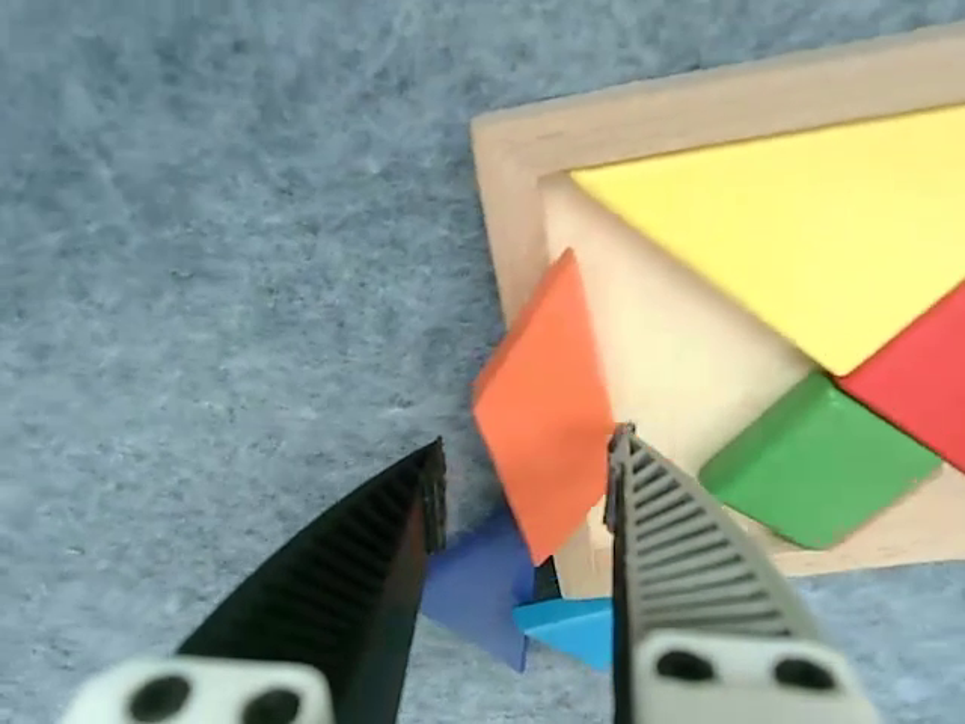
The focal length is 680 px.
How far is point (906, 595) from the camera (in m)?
0.18
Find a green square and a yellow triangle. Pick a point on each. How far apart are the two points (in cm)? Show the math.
Green square: pixel (819, 463), depth: about 14.4 cm
Yellow triangle: pixel (830, 230), depth: about 11.5 cm
Difference across the image: about 4.5 cm
Depth difference = 14.4 - 11.5 = 2.9 cm
Straight-line distance = sqrt(difference across the image^2 + depth difference^2) = sqrt(4.5^2 + 2.9^2) = 5.4 cm
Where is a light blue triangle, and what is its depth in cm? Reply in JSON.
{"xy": [575, 626], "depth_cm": 17.6}
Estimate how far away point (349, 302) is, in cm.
13.5
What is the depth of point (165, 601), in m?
0.19
